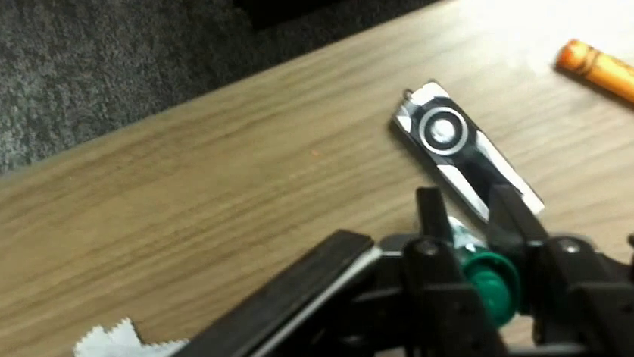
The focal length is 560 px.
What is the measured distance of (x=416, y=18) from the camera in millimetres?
280

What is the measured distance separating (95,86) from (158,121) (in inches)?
34.73

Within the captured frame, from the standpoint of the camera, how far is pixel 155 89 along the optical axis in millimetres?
1084

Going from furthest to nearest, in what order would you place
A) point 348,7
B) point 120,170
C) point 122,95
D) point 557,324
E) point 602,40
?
1. point 122,95
2. point 348,7
3. point 120,170
4. point 602,40
5. point 557,324

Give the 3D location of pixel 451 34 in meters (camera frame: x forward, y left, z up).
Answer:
(0.277, -0.069, 0.073)

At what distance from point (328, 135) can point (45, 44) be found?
1.018 metres

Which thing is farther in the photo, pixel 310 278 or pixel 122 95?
pixel 122 95

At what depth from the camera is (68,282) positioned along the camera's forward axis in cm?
32.0

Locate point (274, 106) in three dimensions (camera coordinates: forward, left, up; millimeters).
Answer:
(295, 22, 38)

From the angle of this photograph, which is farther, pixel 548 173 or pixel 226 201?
pixel 226 201

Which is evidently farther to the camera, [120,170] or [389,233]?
[120,170]

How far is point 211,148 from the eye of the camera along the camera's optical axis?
0.303 meters

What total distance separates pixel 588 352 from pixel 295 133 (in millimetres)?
218

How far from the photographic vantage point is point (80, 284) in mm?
318

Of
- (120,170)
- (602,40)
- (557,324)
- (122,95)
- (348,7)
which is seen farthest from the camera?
(122,95)

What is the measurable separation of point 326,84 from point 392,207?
0.073 meters

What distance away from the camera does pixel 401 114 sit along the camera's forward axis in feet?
0.873

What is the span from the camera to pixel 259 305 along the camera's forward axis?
0.107m

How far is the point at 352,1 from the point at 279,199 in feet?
2.574

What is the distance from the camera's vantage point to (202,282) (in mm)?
306

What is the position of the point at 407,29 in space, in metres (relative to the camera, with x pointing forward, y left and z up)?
(0.281, -0.046, 0.077)

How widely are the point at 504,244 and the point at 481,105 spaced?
0.479ft

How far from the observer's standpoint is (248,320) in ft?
0.338
